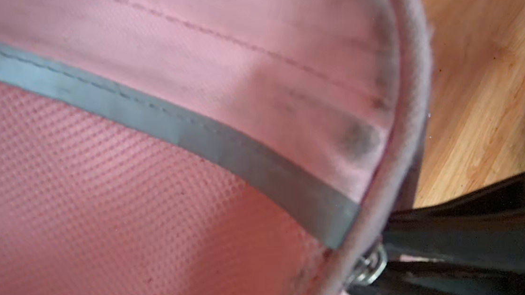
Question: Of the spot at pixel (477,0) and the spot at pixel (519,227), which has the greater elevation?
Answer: spot at pixel (519,227)

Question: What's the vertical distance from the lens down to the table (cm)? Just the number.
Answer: 24.0

